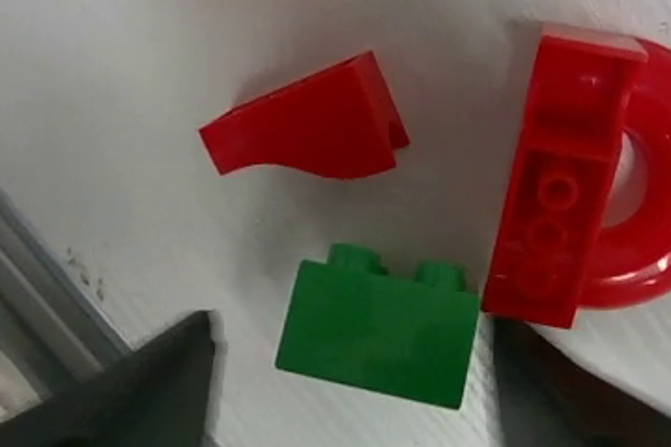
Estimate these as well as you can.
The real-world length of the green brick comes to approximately 3.1cm.
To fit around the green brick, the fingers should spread 1.9cm.
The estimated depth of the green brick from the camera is 12.3cm.
